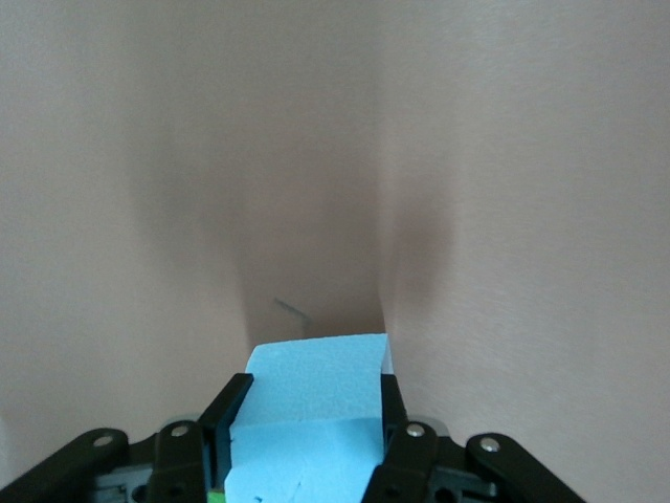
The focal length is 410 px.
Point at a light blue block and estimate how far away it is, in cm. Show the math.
Pixel: (306, 430)
Edge pixels: (236, 418), (380, 418)
Size in the image = 380 - 236 = 144 px
Actual size ≈ 4.6 cm
Distance = focal length × actual size / size in the image = 410 × 4.6 / 144 = 13.1 cm
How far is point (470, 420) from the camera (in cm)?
18.9
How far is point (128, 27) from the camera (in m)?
0.18
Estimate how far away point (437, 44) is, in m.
0.16
